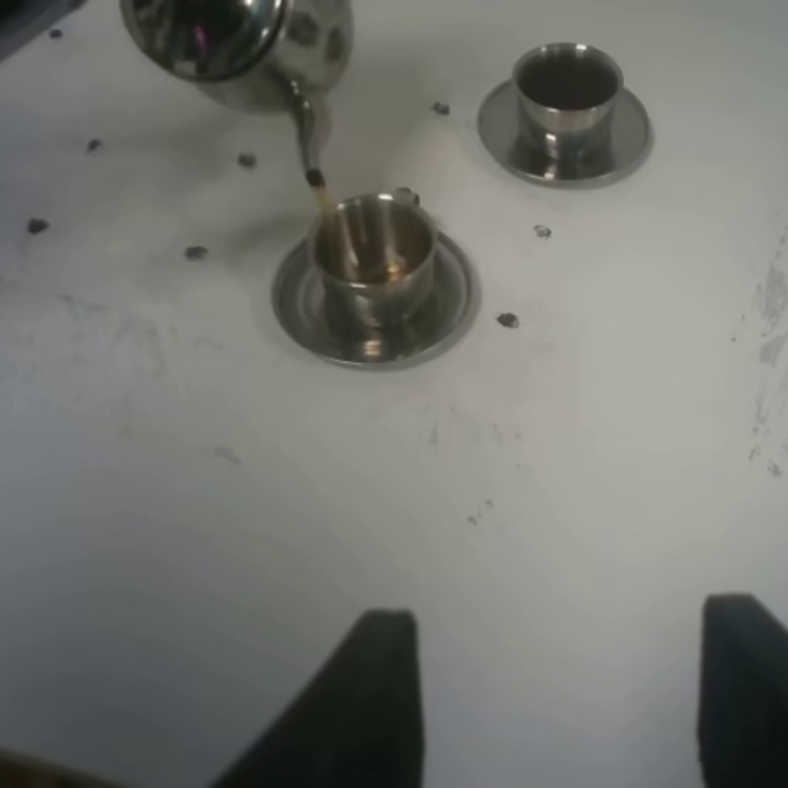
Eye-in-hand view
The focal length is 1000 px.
- distance, fingertips to the teacup seen at [376, 247]: 14.8 inches
